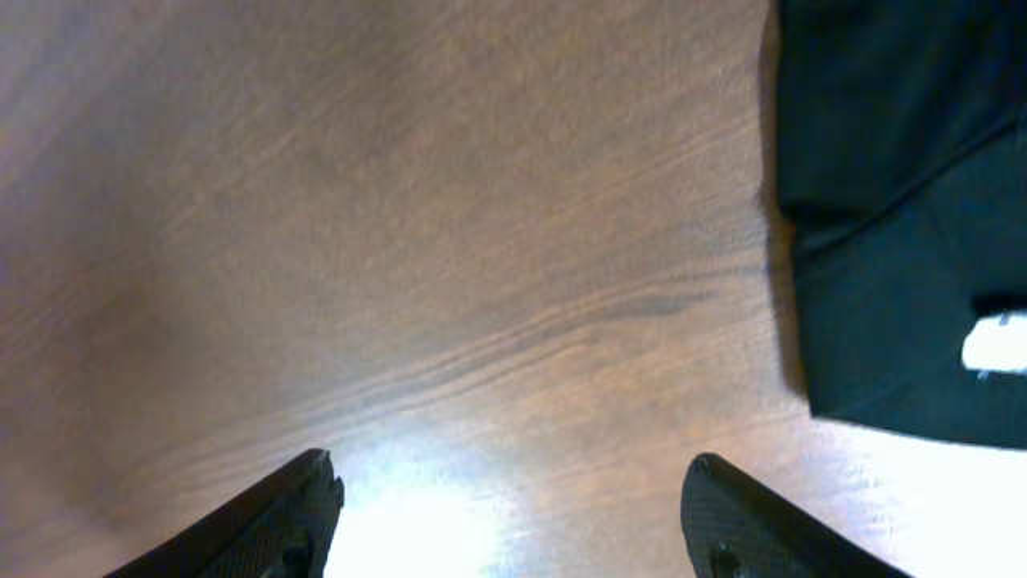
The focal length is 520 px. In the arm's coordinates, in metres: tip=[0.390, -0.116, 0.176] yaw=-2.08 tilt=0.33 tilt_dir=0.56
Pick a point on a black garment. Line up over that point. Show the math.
Black garment: at (904, 71)
Where the gripper would land: (614, 262)
Gap right in the image ≈ 0.107 m
Gap up in the image ≈ 0.086 m
Image right, in the arm's axes = (cos(yaw), sin(yaw)) = (cos(-2.08), sin(-2.08)) = (-0.487, -0.873)
Image up, in the arm's axes = (-sin(yaw), cos(yaw)) = (0.873, -0.487)
Move = gap right × image right + gap up × image up = 0.107 × (-0.487, -0.873) + 0.086 × (0.873, -0.487) = (0.023, -0.135) m
Target = tip + move = (0.390, -0.116) + (0.023, -0.135) = (0.413, -0.251) m
Length of the move = √(0.023² + (-0.135)²) = 0.137 m
Already lined up (within 0.02 m)? 0.137 ≥ 0.02, so no
